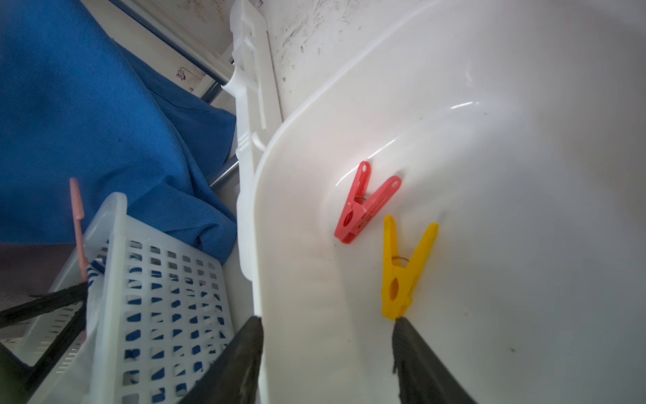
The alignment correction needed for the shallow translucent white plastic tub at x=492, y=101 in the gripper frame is 9.5 centimeters right and 7.7 centimeters up.
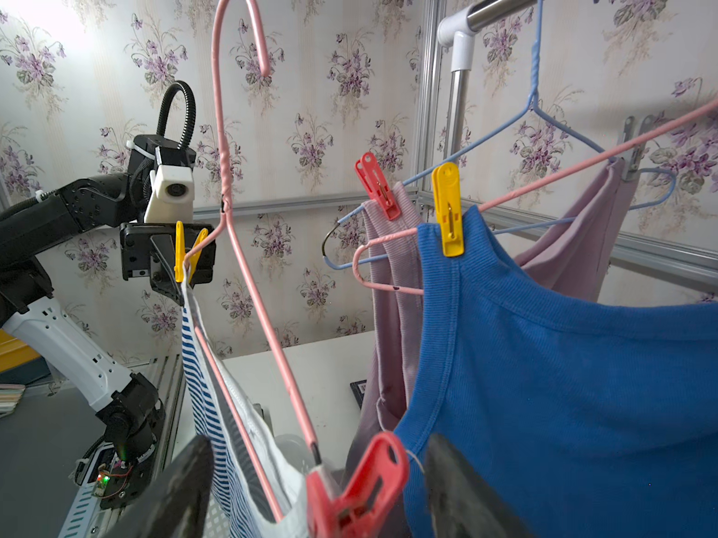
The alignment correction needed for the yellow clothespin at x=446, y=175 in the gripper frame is 8.4 centimeters right and 5.1 centimeters up.
